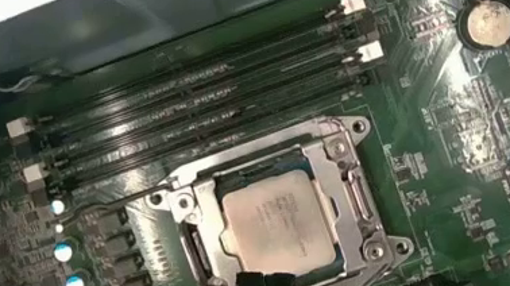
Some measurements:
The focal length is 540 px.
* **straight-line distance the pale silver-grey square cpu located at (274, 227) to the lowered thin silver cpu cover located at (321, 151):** 38 mm
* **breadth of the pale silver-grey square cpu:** 40 mm
